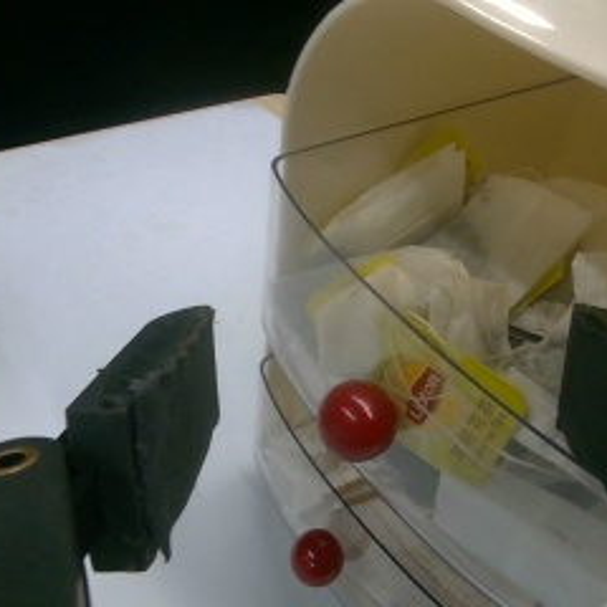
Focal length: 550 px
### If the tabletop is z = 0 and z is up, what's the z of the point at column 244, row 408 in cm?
0.0 cm

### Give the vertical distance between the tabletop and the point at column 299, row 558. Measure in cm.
5.7 cm

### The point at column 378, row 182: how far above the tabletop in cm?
14.9 cm

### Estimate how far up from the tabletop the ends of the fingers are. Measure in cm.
15.6 cm

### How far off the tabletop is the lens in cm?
23.7 cm

